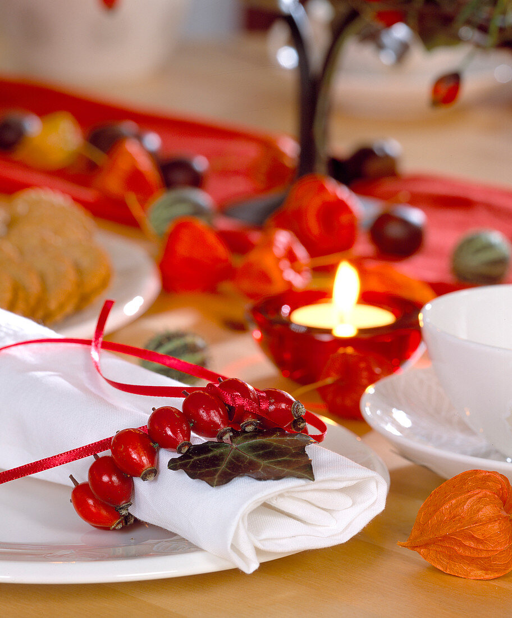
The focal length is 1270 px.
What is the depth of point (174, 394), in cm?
42.4
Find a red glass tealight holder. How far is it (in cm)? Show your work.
Position in the image: (321, 341)
Opposite edges: (252, 335), (419, 331)
Size in pixels = √((419 - 252)² + (335 - 331)²) = 167 px
Actual size ≈ 6.6 cm
Depth = focal length × actual size / size in pixels = 1270 × 6.6 / 167 = 50.2 cm
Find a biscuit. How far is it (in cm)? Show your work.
Position in the image: (50, 275)
Opposite edges: (32, 235), (69, 314)
Size in pixels = √((69 - 32)² + (314 - 235)²) = 87 px
Actual size ≈ 3.8 cm
Depth = focal length × actual size / size in pixels = 1270 × 3.8 / 87 = 55.5 cm
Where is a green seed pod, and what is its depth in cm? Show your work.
Position in the image: (178, 350)
Opposite edges: (146, 348), (206, 354)
Size in pixels = √((206 - 146)² + (354 - 348)²) = 60 px
Actual size ≈ 2.5 cm
Depth = focal length × actual size / size in pixels = 1270 × 2.5 / 60 = 52.9 cm
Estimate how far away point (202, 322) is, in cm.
59.1
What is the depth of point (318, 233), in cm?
65.0
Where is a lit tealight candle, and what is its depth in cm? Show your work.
Position in the image: (343, 308)
Opposite edges: (292, 312), (391, 312)
Size in pixels = 391 - 292 = 99 px
Actual size ≈ 4.0 cm
Depth = focal length × actual size / size in pixels = 1270 × 4.0 / 99 = 51.3 cm
